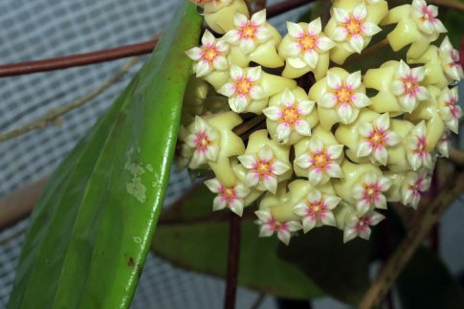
depth to the cream flower cluster located at (319, 109): 282 millimeters.
the cream flower cluster located at (319, 109) aperture needed: 78 millimeters.
